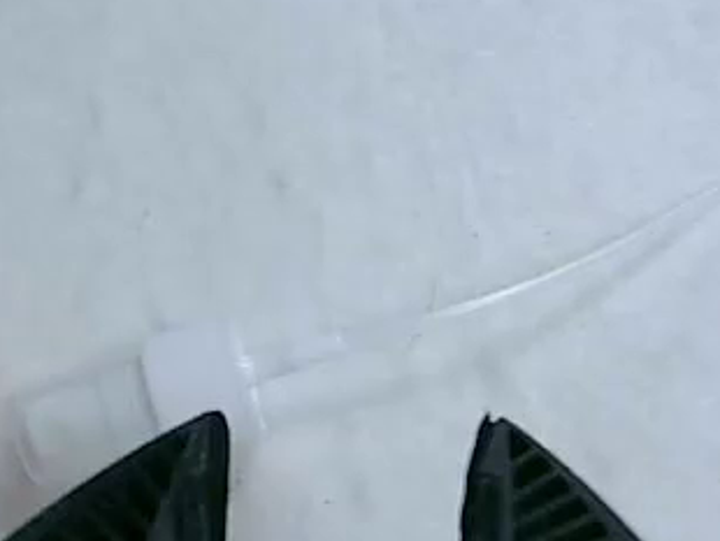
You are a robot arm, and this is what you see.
Q1. Compute the depth of the spot at (240, 205) in camera coordinates. Report lengths in millimetres.
A1. Approximately 230 millimetres.

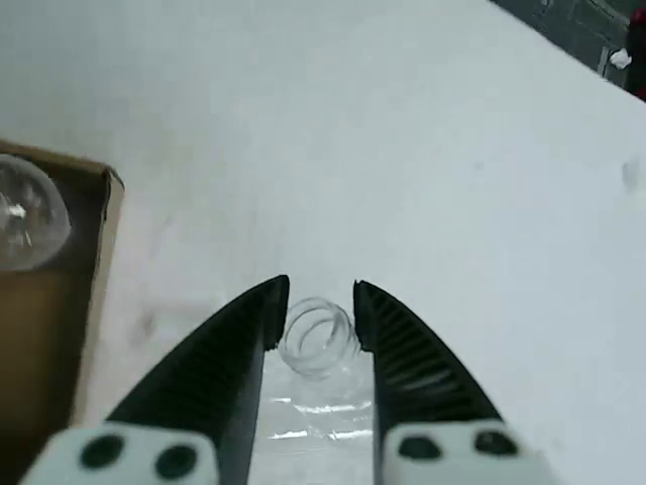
Q2. Compute the depth of the box wall at (102, 244) in camera coordinates. Report lengths in millimetres.
A2. Approximately 200 millimetres.

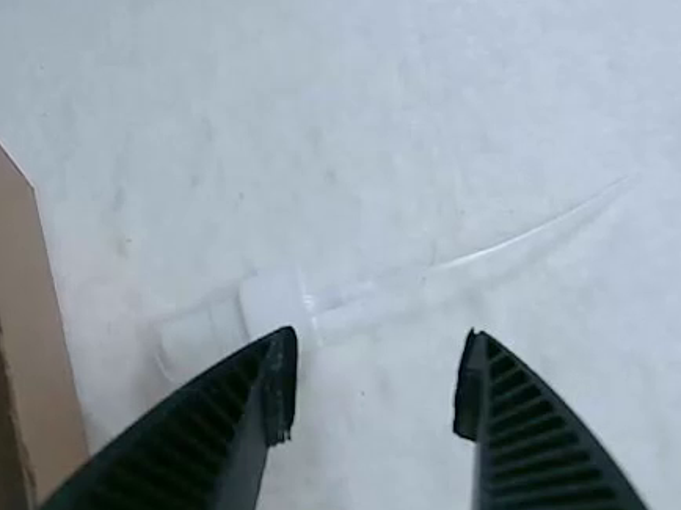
Q3. Compute the depth of the spot at (77, 107) in camera coordinates. Report lengths in millimetres.
A3. Approximately 247 millimetres.

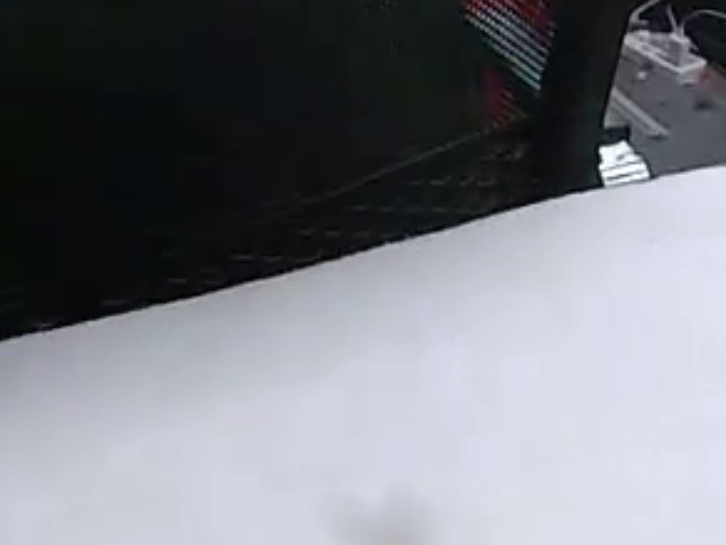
Q4. Compute the depth of the spot at (110, 441) in camera coordinates. Report lengths in millimetres.
A4. Approximately 308 millimetres.

